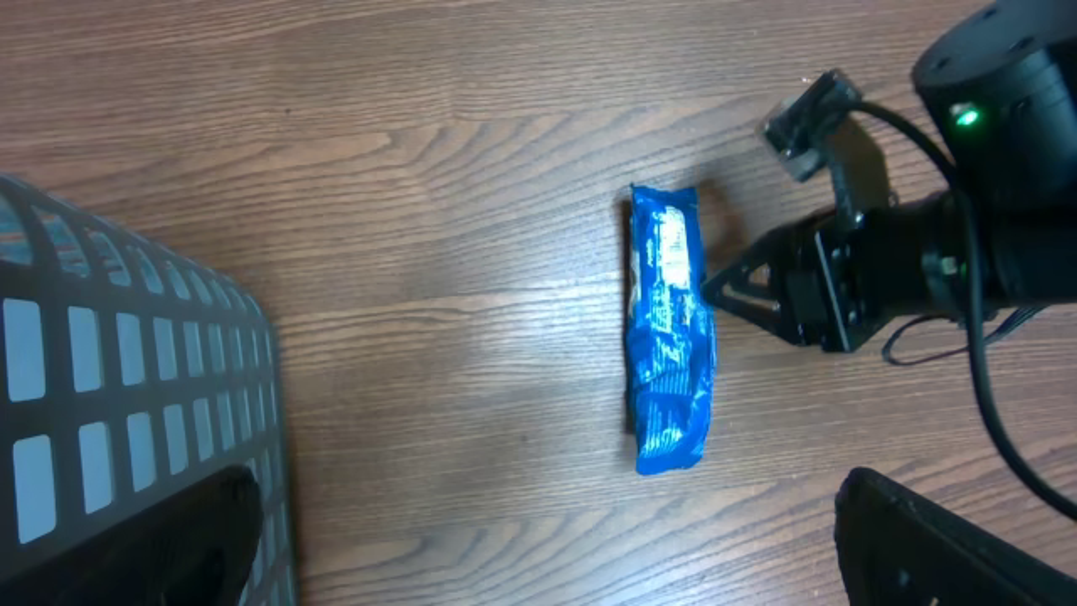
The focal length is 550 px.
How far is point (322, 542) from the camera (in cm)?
37.5
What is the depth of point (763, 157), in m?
0.407
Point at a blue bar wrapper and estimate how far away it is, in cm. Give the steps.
Position in the image: (670, 335)
Opposite edges: (671, 192), (671, 468)
Apparent span = 468 - 192 = 276 px
Physical span: about 18.6 cm
Depth = focal length * physical span / apparent span = 550 * 18.6 / 276 = 37.1 cm
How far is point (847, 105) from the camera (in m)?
0.263
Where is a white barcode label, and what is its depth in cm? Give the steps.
Position in the image: (675, 268)
Opposite edges: (673, 209), (673, 287)
Apparent span = 287 - 209 = 78 px
Physical span: about 5.3 cm
Depth = focal length * physical span / apparent span = 550 * 5.3 / 78 = 37.4 cm
